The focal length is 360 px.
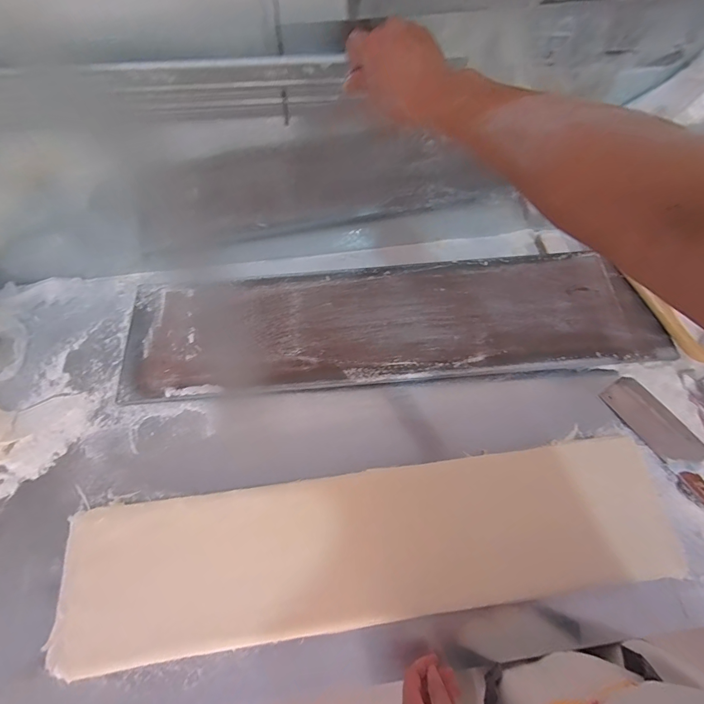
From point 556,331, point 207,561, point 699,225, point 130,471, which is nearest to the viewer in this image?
point 699,225

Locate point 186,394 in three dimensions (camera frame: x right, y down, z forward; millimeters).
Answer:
(-326, 83, 700)

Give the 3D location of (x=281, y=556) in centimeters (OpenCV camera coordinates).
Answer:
(-11.7, 33.9, 58.9)

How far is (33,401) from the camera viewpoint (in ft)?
2.291

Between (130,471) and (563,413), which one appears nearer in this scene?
(130,471)

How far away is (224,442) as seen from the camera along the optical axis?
2.263 ft

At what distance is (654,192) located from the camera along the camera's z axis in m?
0.240

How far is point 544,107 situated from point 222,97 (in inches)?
15.07

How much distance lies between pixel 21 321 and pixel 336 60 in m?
0.805

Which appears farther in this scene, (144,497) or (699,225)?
(144,497)

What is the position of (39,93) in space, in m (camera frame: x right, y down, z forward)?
(-0.703, -0.581, 0.800)

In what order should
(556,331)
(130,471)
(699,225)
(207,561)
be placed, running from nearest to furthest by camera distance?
(699,225) → (207,561) → (130,471) → (556,331)

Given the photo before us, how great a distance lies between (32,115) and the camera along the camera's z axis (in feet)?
2.653

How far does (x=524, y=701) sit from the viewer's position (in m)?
0.449

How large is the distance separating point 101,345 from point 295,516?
54.8 centimetres

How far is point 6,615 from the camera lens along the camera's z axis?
0.553m

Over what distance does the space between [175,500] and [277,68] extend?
0.664 meters

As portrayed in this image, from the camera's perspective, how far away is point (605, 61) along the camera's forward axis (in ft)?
1.768

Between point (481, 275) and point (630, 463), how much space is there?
45.9cm

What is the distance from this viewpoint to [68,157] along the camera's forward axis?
87.2 cm

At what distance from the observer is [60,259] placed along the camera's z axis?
2.662ft

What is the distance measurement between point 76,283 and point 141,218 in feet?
0.707
